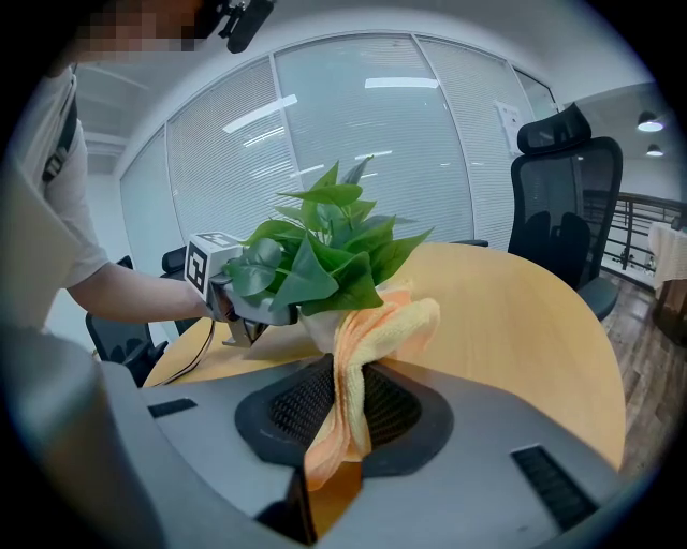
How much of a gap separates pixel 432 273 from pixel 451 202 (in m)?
0.88

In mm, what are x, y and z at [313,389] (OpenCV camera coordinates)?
(-18, 65, 79)

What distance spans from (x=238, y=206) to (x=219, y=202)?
176 millimetres

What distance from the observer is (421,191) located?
90.5 centimetres

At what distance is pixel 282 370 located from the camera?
0.08 meters

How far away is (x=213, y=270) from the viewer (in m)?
0.16

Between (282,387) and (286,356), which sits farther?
(286,356)

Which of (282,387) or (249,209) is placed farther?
(249,209)

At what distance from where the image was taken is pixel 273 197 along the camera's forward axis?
0.92m

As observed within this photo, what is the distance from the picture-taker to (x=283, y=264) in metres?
0.13

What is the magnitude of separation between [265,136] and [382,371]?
129.6cm

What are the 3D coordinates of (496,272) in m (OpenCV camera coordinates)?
(0.335, -0.004, 0.282)

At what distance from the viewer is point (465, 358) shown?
5.72 inches

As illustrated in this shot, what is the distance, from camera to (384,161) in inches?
33.61

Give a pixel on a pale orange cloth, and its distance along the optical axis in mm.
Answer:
[360, 354], 96 mm

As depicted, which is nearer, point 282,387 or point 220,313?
point 282,387

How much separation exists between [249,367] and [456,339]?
0.973 ft

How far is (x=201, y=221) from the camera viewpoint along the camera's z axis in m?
0.95
